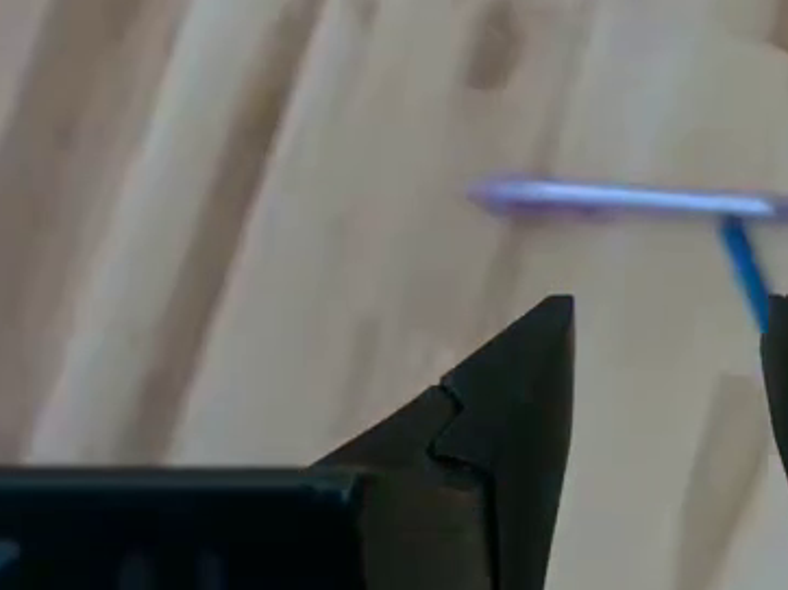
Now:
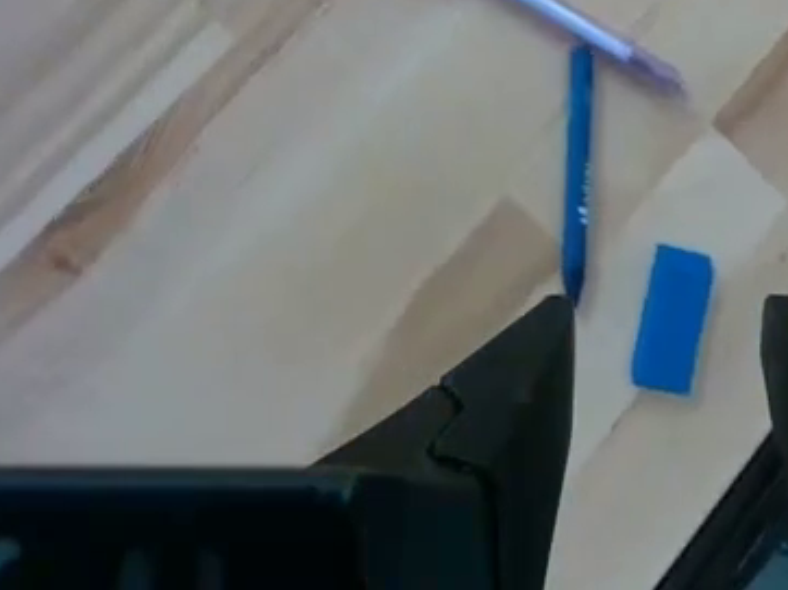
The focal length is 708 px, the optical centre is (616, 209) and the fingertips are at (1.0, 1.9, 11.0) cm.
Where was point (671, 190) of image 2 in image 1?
out of view
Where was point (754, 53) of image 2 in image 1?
out of view
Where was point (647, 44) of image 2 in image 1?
[778, 188]
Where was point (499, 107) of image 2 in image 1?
[682, 300]
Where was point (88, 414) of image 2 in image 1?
out of view
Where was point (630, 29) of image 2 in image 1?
[757, 185]
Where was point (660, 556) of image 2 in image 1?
out of view
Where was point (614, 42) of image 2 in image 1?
[750, 202]
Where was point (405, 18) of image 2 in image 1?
[579, 267]
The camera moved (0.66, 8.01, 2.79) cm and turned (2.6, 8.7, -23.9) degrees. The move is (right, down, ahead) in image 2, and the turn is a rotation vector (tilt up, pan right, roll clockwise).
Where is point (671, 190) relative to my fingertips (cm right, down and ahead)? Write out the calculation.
Same point in image 1: out of view, so can't triangulate
Estimated depth ≈ 25.5 cm
Right of the camera = (x − centre x) × depth ÷ focal length = (671 − 616) × 25.5 ÷ 708 = 2.0 cm
Down from the camera = (y − centre y) × depth ÷ focal length = (190 − 209) × 25.5 ÷ 708 = -0.7 cm
Offset = (right, down, depth) − fingertips = (2.0, -0.7, 25.5) − (1.0, 1.9, 11.0) = (1.0, -2.6, 14.5) cm
Would closing now pinch that exact spot? no
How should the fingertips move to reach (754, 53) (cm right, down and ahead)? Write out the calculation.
Same point in image 1: out of view, so can't triangulate
Estimated depth ≈ 26.4 cm
Right of the camera = (x − centre x) × depth ÷ focal length = (754 − 616) × 26.4 ÷ 708 = 5.1 cm
Down from the camera = (y − centre y) × depth ÷ focal length = (53 − 209) × 26.4 ÷ 708 = -5.8 cm
Offset = (right, down, depth) − fingertips = (5.1, -5.8, 26.4) − (1.0, 1.9, 11.0) = (4.1, -7.7, 15.4) cm
Would closing now pinch that exact spot? no
